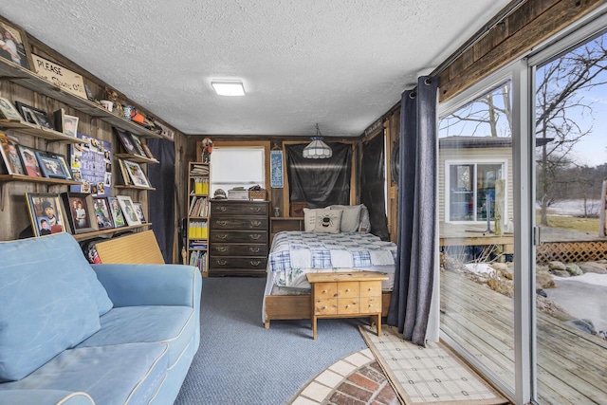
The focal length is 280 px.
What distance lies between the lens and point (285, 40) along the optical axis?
1828 mm

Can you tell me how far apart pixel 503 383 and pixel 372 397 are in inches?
30.7

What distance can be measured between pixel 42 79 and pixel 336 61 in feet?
6.22

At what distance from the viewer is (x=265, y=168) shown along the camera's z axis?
464cm

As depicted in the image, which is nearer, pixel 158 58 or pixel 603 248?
pixel 603 248

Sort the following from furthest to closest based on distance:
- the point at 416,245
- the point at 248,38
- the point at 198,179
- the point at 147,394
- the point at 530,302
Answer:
the point at 198,179
the point at 416,245
the point at 248,38
the point at 530,302
the point at 147,394

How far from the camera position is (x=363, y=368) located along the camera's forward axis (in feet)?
6.21

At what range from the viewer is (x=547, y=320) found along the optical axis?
1.46 metres

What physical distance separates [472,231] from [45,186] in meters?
3.14

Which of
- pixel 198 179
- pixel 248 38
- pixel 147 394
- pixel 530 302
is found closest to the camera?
pixel 147 394

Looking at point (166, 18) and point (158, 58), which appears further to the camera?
point (158, 58)

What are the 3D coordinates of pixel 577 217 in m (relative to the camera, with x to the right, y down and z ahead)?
(1.25, 0.07, 1.29)

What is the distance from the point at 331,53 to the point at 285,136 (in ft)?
8.69

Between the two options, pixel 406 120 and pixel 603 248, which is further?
pixel 406 120

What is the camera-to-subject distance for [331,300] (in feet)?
7.61

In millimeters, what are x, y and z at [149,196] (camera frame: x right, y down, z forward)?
(-1890, -70, 3447)

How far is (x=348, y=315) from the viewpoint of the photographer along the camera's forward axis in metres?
2.34

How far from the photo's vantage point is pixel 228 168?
468 cm

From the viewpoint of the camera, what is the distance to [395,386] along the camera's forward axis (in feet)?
5.59

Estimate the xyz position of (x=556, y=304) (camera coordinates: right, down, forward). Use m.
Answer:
(1.28, 0.52, 1.42)

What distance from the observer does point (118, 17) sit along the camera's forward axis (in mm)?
1613

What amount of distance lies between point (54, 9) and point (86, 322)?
1.70m

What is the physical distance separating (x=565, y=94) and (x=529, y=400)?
160 cm
